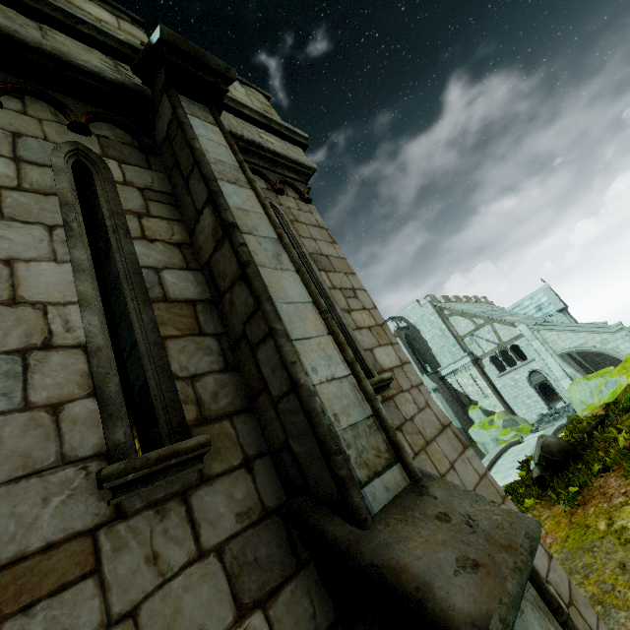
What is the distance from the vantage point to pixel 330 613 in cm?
162

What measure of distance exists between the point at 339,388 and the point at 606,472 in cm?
1033

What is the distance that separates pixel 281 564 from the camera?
1.63 metres

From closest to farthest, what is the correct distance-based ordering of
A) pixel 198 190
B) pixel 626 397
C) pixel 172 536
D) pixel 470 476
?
pixel 172 536 < pixel 198 190 < pixel 470 476 < pixel 626 397

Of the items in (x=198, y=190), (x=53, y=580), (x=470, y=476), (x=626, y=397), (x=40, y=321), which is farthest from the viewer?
(x=626, y=397)

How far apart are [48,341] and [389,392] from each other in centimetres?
263

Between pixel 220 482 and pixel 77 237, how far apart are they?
1.77m

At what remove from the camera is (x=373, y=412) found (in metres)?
2.08

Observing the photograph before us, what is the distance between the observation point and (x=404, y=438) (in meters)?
2.81

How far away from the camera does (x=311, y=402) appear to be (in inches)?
69.9

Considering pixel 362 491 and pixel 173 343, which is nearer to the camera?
pixel 362 491

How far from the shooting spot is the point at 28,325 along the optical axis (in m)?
1.59

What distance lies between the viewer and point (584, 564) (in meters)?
6.84

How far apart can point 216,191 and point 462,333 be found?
31822 millimetres

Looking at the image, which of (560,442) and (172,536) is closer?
(172,536)

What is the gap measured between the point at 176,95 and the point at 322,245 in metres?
2.12

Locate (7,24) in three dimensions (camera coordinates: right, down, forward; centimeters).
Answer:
(-246, -233, 252)

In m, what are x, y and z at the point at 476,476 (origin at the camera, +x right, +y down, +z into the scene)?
(1.57, 1.57, 3.04)

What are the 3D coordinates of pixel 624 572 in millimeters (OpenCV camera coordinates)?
(6001, 4989, 6105)

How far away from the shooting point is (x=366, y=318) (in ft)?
12.0

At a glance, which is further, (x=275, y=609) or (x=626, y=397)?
(x=626, y=397)

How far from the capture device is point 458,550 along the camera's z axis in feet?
4.67

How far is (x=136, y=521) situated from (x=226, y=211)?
195 cm
